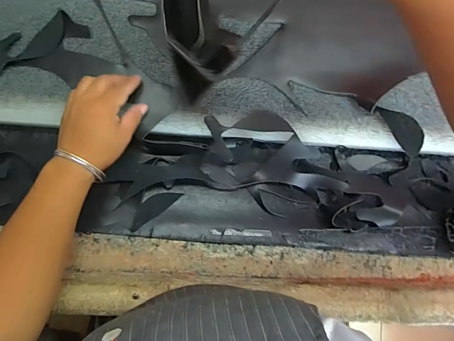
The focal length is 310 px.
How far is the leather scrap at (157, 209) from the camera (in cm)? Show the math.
Edges: (130, 229), (182, 193)
True size ≈ 9.0 cm
Apparent size = sqrt((182 - 130)^2 + (229 - 193)^2) = 63 px
Distance from the camera = focal length * true size / apparent size = 310 * 9.0 / 63 = 44.3 cm
